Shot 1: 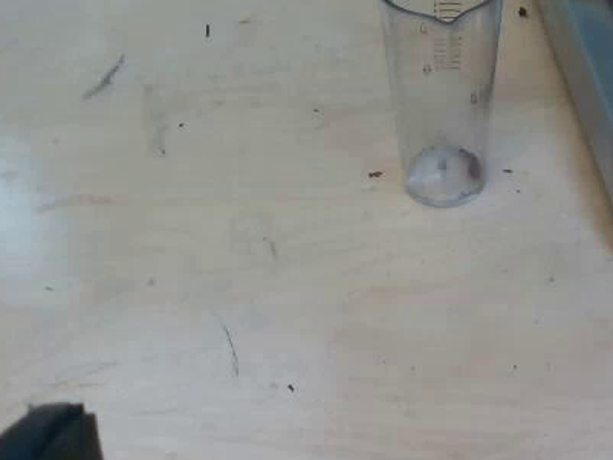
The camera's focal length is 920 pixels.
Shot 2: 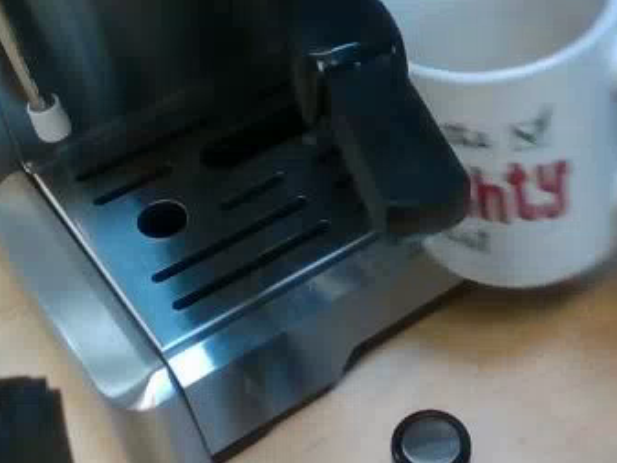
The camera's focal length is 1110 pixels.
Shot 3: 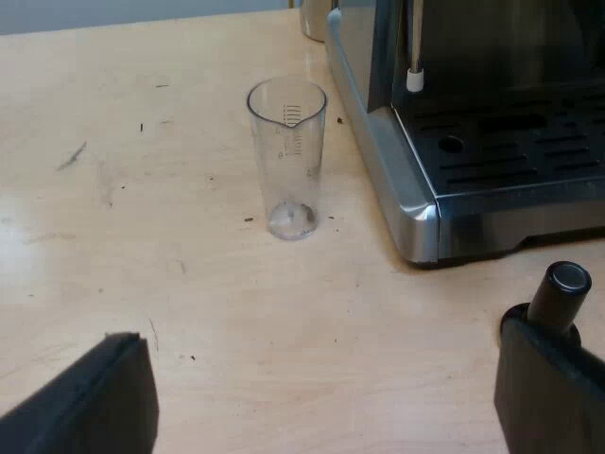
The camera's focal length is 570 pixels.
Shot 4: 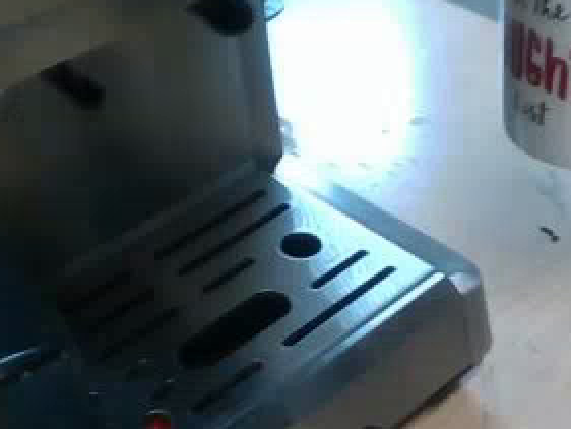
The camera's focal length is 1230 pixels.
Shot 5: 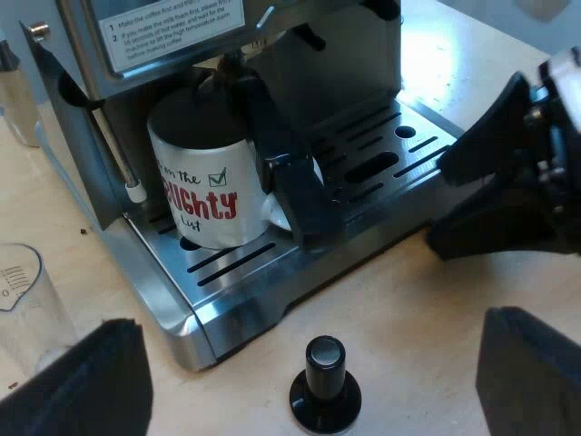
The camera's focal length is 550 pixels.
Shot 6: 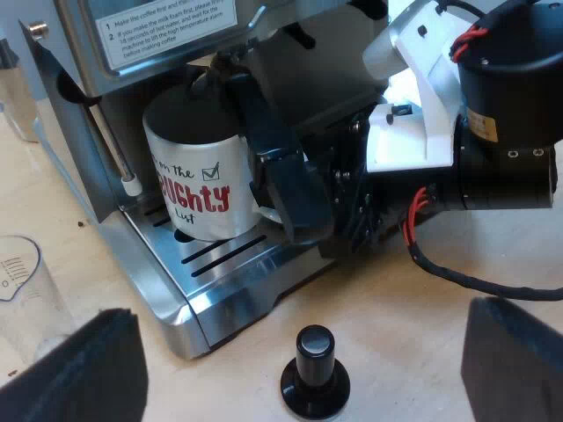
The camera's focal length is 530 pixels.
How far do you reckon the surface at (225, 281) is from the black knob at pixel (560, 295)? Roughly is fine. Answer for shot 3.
9 inches
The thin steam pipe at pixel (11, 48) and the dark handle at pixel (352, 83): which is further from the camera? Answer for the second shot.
the thin steam pipe
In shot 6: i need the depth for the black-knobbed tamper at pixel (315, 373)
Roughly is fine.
13 inches
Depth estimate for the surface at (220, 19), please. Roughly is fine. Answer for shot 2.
17 inches
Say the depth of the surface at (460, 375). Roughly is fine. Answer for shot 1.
15 inches
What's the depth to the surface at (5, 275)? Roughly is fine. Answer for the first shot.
17 inches
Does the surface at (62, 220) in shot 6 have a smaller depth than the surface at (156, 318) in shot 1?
no
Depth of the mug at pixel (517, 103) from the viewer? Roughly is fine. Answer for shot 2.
13 inches
